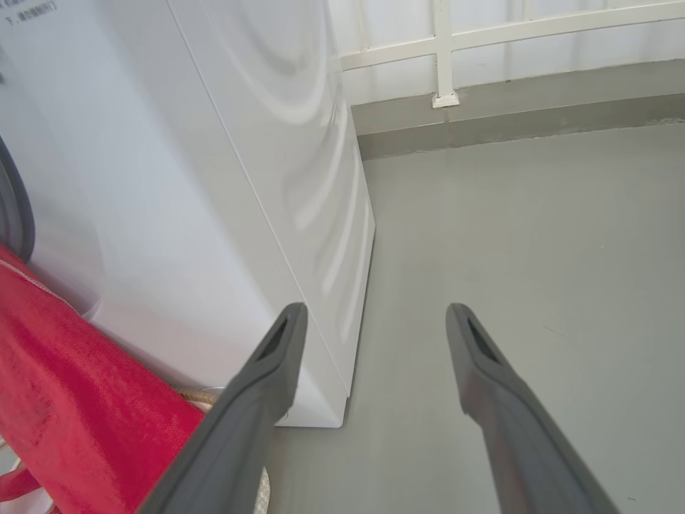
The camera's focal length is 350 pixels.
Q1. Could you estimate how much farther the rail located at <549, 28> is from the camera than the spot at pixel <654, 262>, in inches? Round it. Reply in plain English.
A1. Roughly 15 in.

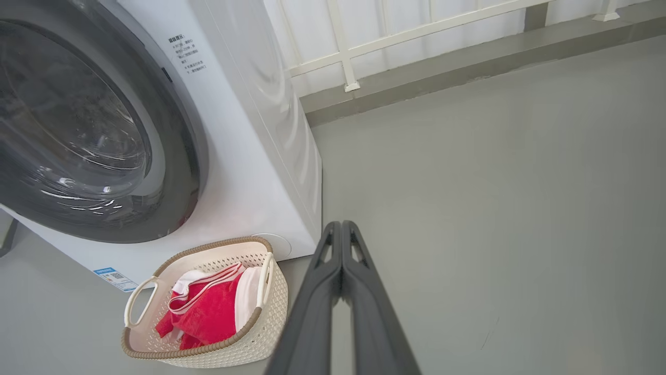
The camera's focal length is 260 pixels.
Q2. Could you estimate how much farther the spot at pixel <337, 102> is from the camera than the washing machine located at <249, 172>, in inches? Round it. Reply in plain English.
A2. Roughly 29 in.

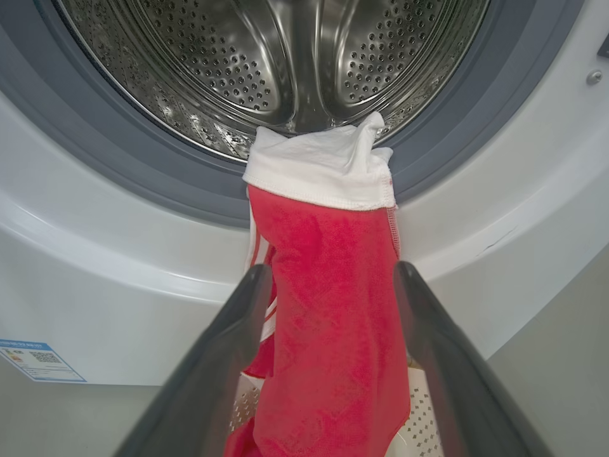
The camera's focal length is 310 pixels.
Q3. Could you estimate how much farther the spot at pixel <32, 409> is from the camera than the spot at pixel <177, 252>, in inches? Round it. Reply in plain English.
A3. Roughly 4 in.

